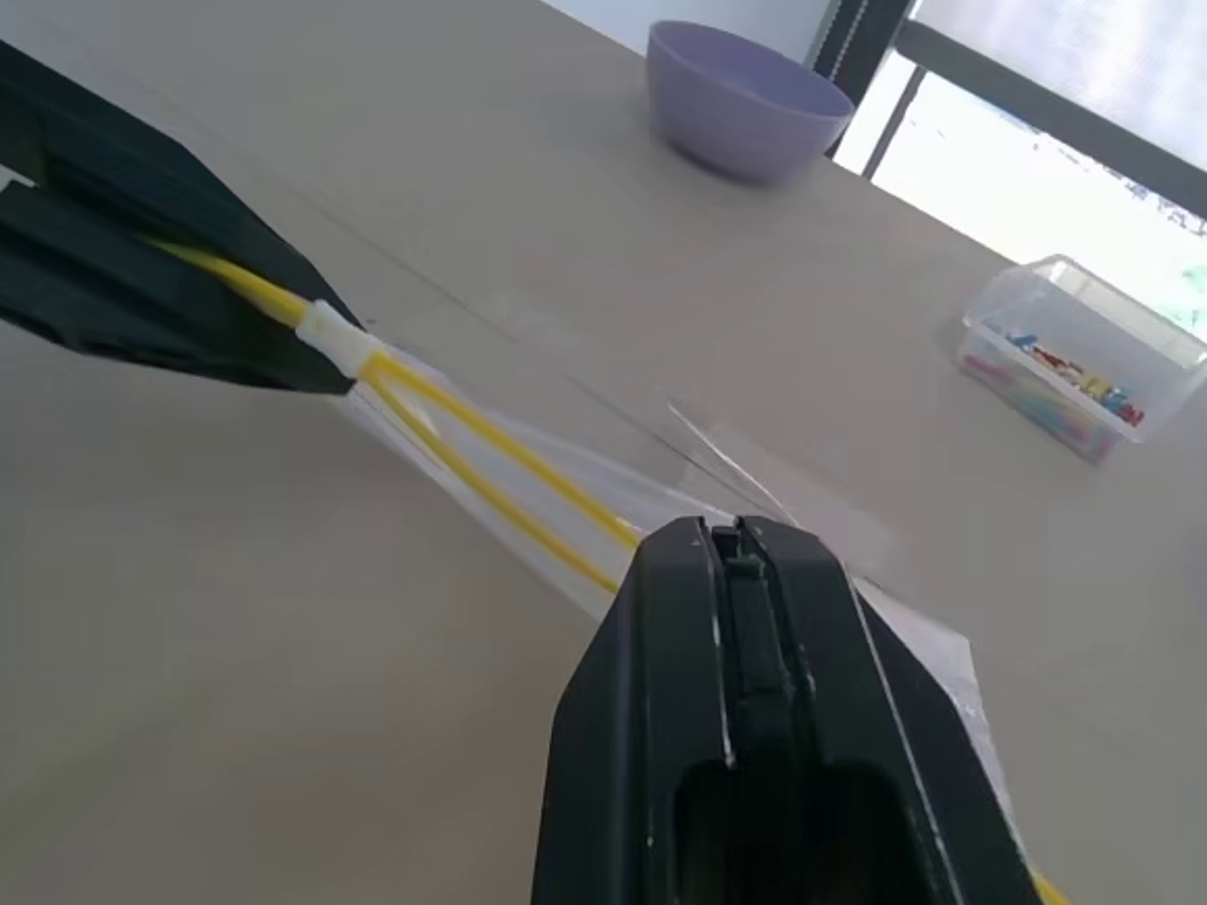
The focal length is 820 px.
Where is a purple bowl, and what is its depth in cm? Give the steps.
Position in the image: (748, 98)
Endpoints: (646, 67), (827, 147)
Apparent span = √((827 − 646)² + (147 − 67)²) = 198 px
True span ≈ 11.8 cm
Distance from the camera = focal length × true span / apparent span = 820 × 11.8 / 198 = 48.9 cm
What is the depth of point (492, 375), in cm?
28.0
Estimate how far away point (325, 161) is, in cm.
34.9
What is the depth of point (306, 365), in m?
0.139
